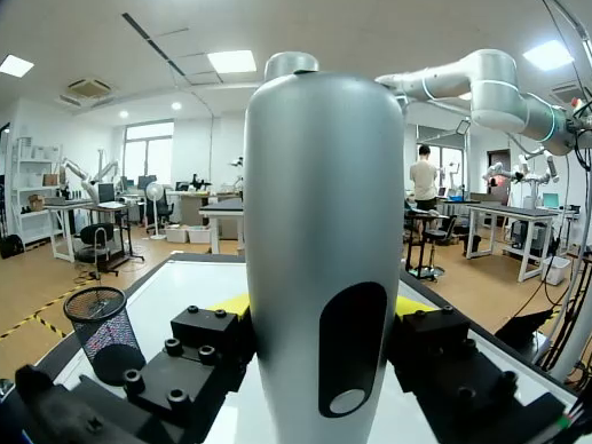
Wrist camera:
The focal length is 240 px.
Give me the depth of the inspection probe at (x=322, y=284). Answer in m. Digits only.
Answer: 0.07
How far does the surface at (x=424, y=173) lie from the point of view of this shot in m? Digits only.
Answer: 3.04
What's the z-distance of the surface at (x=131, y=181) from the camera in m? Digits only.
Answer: 5.06
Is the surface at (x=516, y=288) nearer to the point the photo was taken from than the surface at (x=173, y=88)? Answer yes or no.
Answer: yes
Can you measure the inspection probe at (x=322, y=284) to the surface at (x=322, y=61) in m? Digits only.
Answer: 3.48
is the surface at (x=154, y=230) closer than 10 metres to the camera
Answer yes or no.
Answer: yes
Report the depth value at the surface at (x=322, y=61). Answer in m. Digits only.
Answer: 2.75
